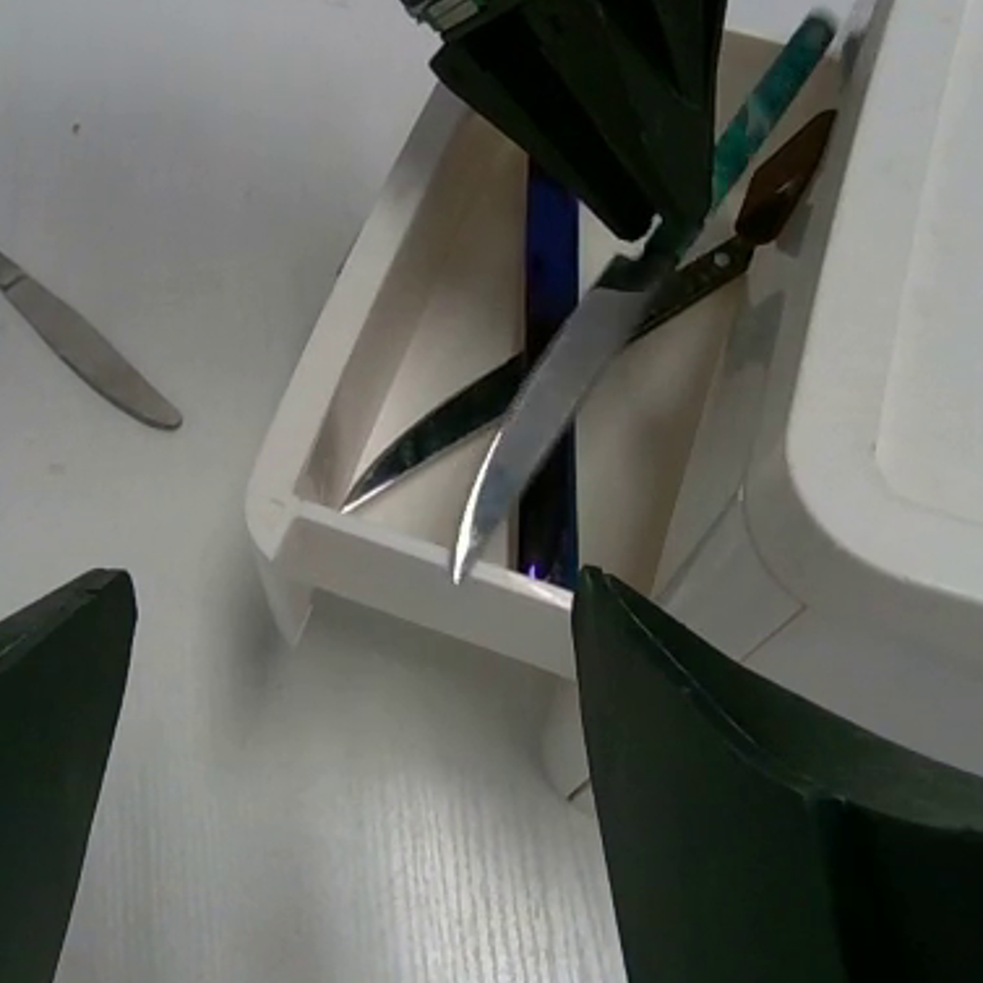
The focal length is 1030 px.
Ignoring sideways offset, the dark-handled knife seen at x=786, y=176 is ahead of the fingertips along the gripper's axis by 15.0 centimetres.
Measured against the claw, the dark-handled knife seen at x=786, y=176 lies right.
